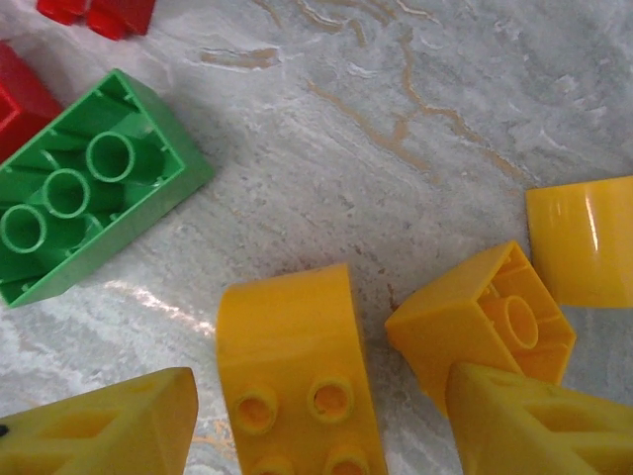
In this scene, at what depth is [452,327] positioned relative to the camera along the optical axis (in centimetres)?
9.0

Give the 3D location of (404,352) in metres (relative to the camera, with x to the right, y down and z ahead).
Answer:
(0.024, 0.032, 0.107)

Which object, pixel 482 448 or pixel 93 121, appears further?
pixel 93 121

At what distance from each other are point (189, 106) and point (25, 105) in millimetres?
42

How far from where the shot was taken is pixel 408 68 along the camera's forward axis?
11.1cm

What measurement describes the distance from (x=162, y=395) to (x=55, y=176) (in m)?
0.07

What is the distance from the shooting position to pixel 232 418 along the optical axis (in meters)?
0.08

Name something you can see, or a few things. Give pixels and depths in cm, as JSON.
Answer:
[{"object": "upturned yellow brick", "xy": [485, 317], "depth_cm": 8.3}, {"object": "curved yellow brick", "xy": [297, 347], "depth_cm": 8.0}]

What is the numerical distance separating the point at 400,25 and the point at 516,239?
0.232 ft

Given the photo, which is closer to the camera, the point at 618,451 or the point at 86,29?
the point at 618,451

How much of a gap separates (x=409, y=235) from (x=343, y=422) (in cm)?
5.7

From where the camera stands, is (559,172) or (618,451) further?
(559,172)

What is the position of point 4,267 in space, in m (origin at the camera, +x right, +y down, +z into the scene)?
(-0.087, 0.008, 0.106)

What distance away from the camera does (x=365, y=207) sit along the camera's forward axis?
11.5 centimetres

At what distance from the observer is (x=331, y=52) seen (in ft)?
0.37

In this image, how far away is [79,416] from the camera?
0.232 ft

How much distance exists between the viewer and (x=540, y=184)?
11.0 centimetres

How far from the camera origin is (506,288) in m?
0.10
